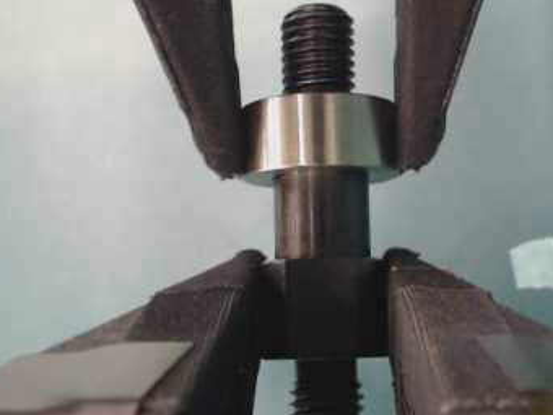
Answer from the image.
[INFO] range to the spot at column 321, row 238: 0.156 meters
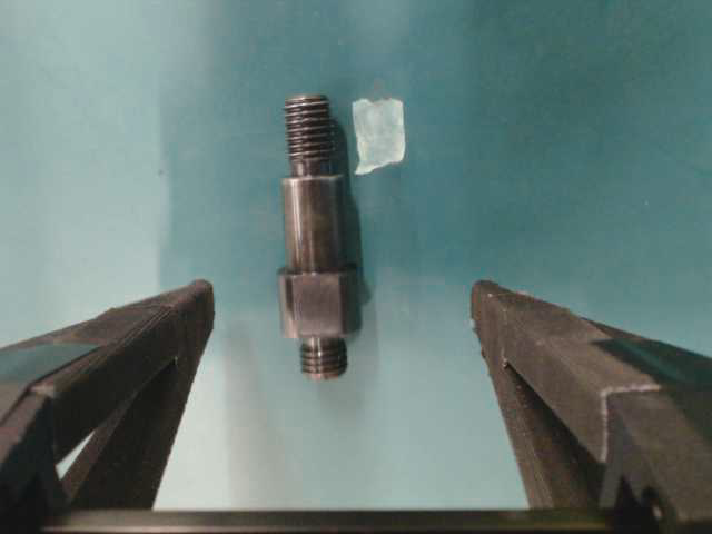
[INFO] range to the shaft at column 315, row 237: 0.154 meters
